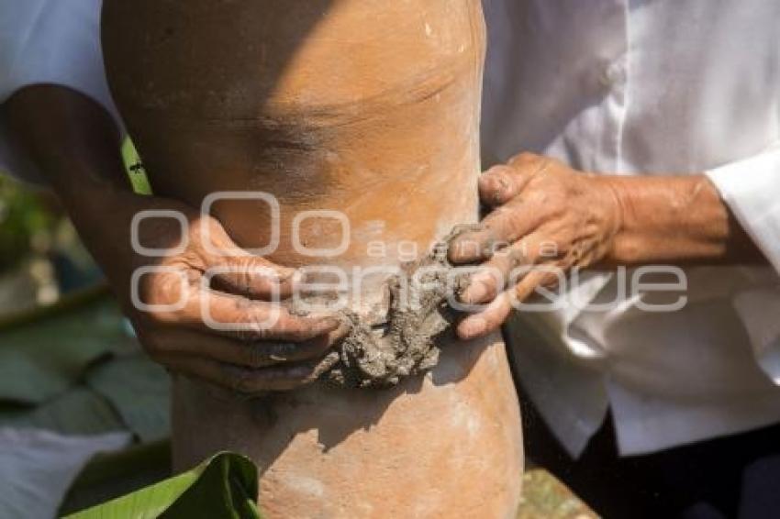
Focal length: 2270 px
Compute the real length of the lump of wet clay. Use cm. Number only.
13
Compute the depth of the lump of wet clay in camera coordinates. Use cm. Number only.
152
